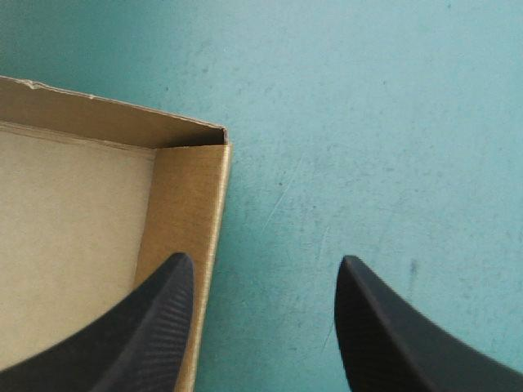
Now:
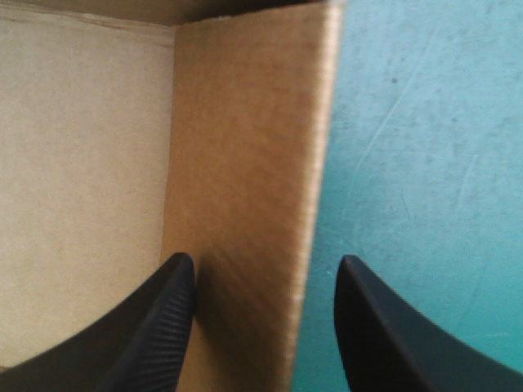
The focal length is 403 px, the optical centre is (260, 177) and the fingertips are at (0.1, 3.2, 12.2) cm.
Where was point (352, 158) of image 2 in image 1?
[258, 228]
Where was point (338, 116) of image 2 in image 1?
[250, 202]
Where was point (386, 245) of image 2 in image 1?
[279, 284]
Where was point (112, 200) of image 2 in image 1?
[104, 253]
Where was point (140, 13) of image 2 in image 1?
[137, 141]
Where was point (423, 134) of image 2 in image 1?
[297, 214]
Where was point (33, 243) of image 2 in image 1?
[43, 284]
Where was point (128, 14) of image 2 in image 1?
[131, 142]
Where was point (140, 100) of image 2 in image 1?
[131, 190]
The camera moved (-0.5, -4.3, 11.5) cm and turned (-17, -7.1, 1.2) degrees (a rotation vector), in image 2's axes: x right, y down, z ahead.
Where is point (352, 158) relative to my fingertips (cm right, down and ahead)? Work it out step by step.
Same point in image 1: (258, 228)
Lens distortion: small
Corrected for the turn = (258, 228) rotated by (17, 7.1, -1.2) degrees = (309, 107)
Shift in y = 107 − 158 = -51 px
Pixels from centre = 107 − 177 = -70 px
Depth = (focal length × move down − pixels from centre × move ahead) ÷ shift = (403 × (-4.3) − (-70) × 11.5) ÷ (-51) = (-1732.9 − (-805)) ÷ (-51) = -927.9 ÷ (-51) = 18.2 cm
Right of the camera = (x − centre x) × depth ÷ focal length = (352 − 260) × 18.2 ÷ 403 = 4.2 cm
Down from the camera = (y − centre y) × depth ÷ focal length = (158 − 177) × 18.2 ÷ 403 = -0.9 cm
Offset = (right, down, depth) − fingertips = (4.2, -0.9, 18.2) − (0.1, 3.2, 12.2) = (4.1, -4.1, 6.0) cm
Would the fingertips close on that exact spot? no
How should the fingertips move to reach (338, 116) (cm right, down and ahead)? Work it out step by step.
Same point in image 1: (250, 202)
Lens distortion: small
Corrected for the turn = (250, 202) rotated by (17, 7.1, -1.2) degrees = (300, 80)
Shift in x = 300 − 338 = -38 px
Pixels from centre = 300 − 260 = 40 px
Depth = (focal length × move right − pixels from centre × move ahead) ÷ shift = (403 × (-0.5) − 40 × 11.5) ÷ (-38) = (-201.5 − 460) ÷ (-38) = -661.5 ÷ (-38) = 17.4 cm
Right of the camera = (x − centre x) × depth ÷ focal length = (338 − 260) × 17.4 ÷ 403 = 3.4 cm
Down from the camera = (y − centre y) × depth ÷ focal length = (116 − 177) × 17.4 ÷ 403 = -2.6 cm
Offset = (right, down, depth) − fingertips = (3.4, -2.6, 17.4) − (0.1, 3.2, 12.2) = (3.3, -5.8, 5.2) cm
Would the fingertips close on that exact spot? no
